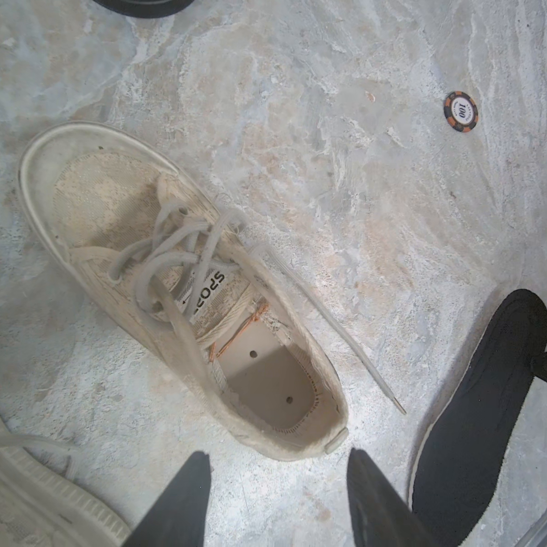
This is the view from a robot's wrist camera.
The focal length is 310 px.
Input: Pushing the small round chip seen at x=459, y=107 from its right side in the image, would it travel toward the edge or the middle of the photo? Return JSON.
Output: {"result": "the middle"}
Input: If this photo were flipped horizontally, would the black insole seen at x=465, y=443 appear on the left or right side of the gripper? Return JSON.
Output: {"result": "left"}
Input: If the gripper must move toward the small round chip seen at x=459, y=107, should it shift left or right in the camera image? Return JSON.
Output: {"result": "right"}
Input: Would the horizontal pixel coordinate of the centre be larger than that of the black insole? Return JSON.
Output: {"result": "no"}
